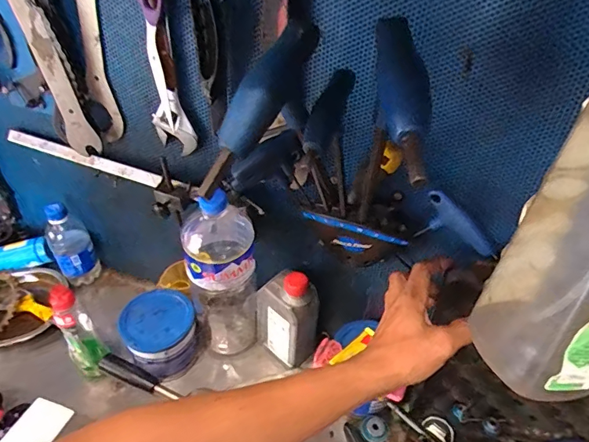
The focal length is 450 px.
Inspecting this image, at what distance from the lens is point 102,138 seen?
63.7 centimetres

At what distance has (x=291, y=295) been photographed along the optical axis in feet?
1.93

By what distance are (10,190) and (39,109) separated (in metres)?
0.29

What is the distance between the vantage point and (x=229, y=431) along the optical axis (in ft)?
1.13

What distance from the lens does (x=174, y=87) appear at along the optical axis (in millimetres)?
544

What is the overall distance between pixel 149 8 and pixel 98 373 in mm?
521

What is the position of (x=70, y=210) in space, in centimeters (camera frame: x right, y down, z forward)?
(-36.1, -1.6, 72.2)

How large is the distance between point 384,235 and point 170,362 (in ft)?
1.21

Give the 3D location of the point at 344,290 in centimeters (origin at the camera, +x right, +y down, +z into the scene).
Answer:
(7.0, 9.8, 63.6)

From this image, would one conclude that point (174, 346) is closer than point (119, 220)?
Yes

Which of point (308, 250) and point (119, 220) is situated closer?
point (308, 250)

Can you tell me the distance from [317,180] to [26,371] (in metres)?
0.55

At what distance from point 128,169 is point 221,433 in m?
0.41

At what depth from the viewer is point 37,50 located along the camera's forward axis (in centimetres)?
54.3

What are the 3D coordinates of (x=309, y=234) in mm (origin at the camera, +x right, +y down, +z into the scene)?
(20, 18, 602)

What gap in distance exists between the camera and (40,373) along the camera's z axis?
688 mm

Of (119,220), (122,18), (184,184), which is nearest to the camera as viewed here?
(122,18)

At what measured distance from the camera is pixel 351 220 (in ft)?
1.65

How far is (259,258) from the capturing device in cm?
65.6

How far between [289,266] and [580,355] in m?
0.48

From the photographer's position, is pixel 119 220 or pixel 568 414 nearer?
pixel 568 414

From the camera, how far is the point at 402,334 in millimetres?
418

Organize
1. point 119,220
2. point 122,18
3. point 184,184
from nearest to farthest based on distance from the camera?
point 122,18
point 184,184
point 119,220
